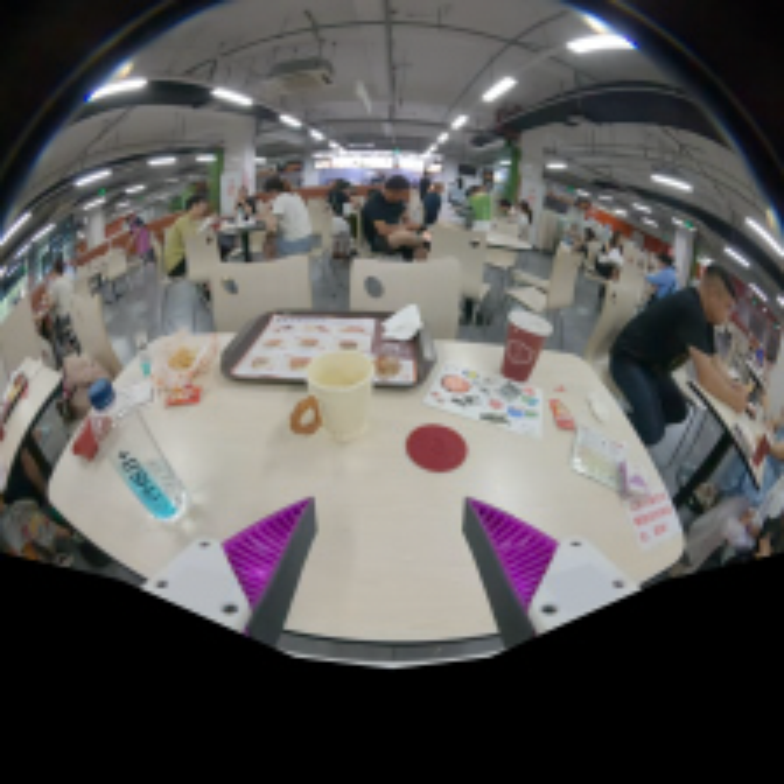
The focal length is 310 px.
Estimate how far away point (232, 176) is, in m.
4.73
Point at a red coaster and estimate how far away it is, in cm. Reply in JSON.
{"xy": [435, 446], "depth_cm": 44.0}
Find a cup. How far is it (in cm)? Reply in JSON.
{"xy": [348, 372], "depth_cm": 44.1}
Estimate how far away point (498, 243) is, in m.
1.93
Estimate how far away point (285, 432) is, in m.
0.44
